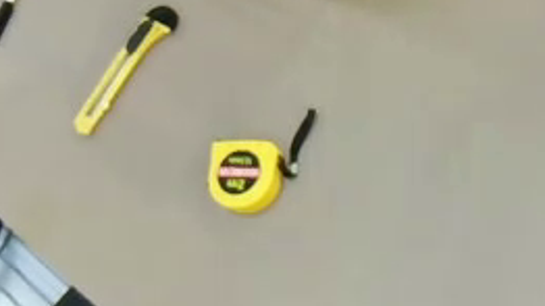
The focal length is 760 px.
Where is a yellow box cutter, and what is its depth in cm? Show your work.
Pixel: (159, 23)
Opposite edges: (75, 127), (170, 9)
Size in the image = √((170 - 75)² + (127 - 9)²) = 151 px
Real size ≈ 14.4 cm
Depth = focal length · real size / size in the image = 760 · 14.4 / 151 = 72.5 cm
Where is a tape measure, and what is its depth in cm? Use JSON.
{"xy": [248, 169], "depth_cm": 60.4}
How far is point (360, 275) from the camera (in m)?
0.576
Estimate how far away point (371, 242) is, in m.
0.583
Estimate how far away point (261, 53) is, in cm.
66.7
